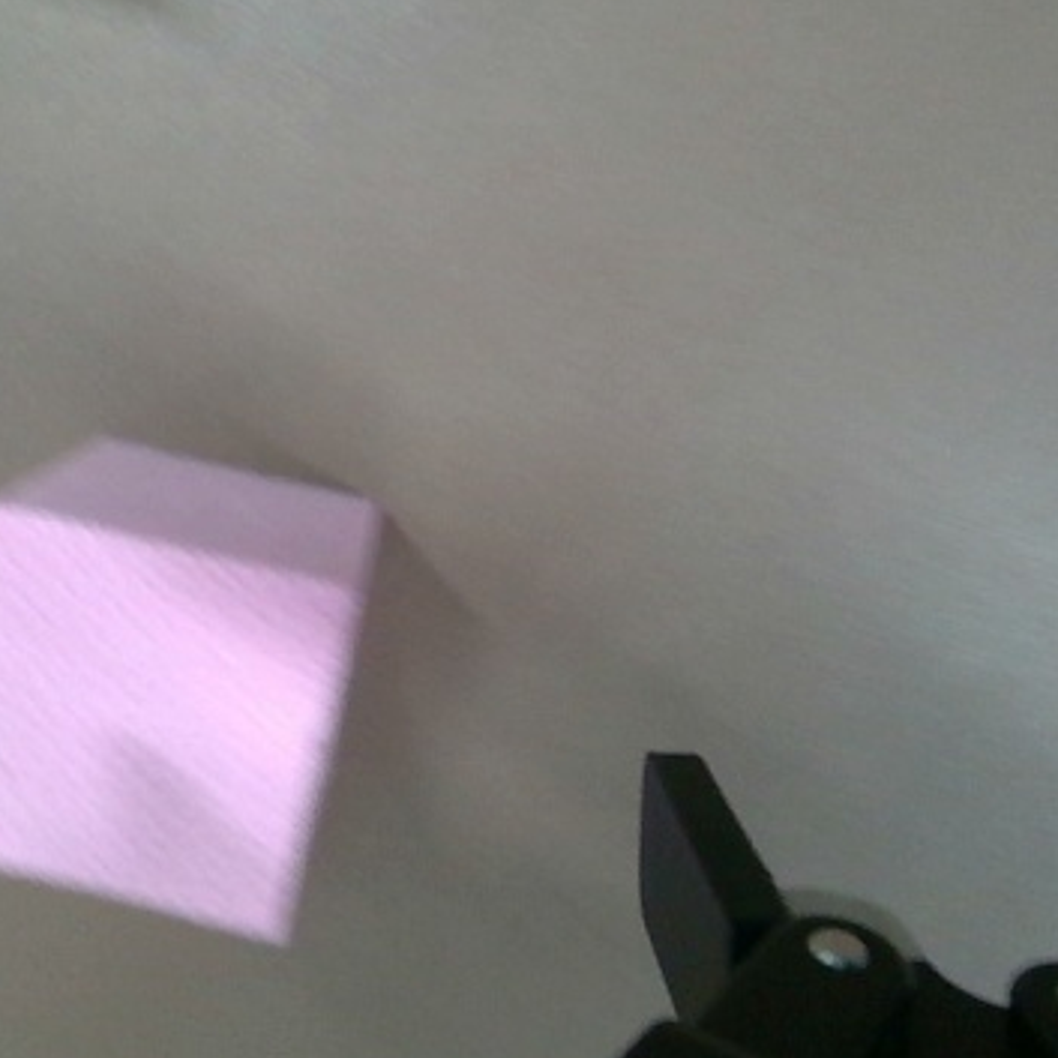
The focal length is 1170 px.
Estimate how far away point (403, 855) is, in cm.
25.0
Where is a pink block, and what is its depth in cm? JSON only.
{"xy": [166, 603], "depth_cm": 18.4}
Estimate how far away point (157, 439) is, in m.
0.245
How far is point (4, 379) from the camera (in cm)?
24.6
